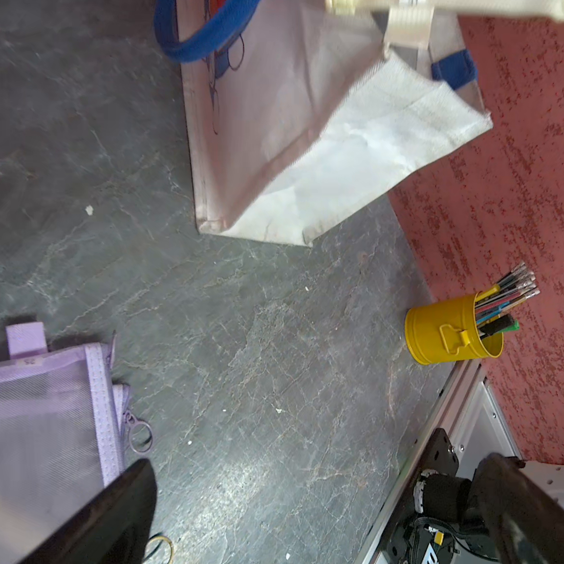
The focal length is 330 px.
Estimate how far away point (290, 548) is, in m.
0.324
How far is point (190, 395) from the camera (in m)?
0.295
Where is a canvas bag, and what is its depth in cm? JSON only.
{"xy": [317, 116], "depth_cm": 22.2}
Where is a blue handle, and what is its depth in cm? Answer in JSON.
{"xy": [223, 26], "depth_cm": 21.8}
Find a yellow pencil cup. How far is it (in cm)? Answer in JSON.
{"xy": [441, 332], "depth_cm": 48.1}
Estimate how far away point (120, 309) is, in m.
0.273
